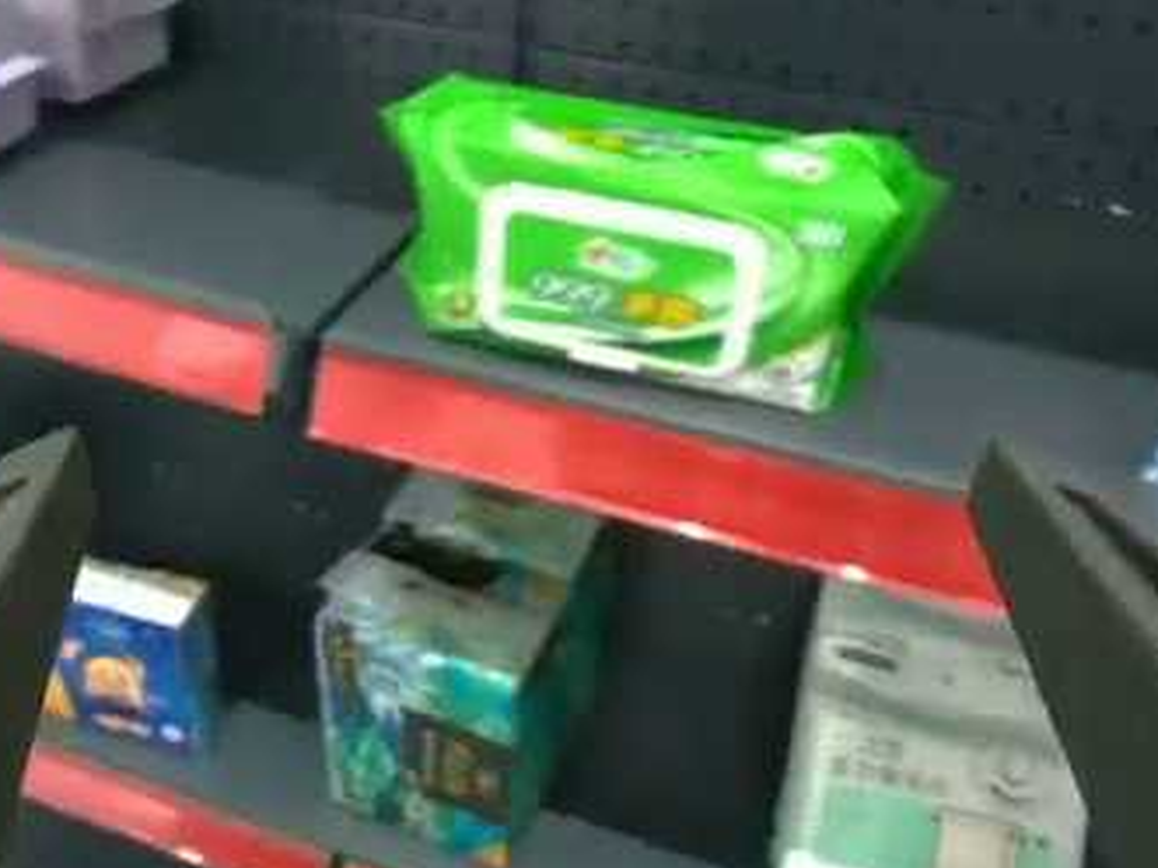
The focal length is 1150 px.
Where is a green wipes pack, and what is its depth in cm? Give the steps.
Pixel: (652, 243)
Edge pixels: (421, 213), (881, 279)
Size in the image = √((881 − 421)² + (279 − 213)²) = 465 px
Real size ≈ 18.6 cm
Distance = focal length × real size ÷ size in the image = 1150 × 18.6 ÷ 465 = 46.0 cm
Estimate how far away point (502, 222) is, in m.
0.463
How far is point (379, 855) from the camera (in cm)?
74.4
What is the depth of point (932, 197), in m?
0.440
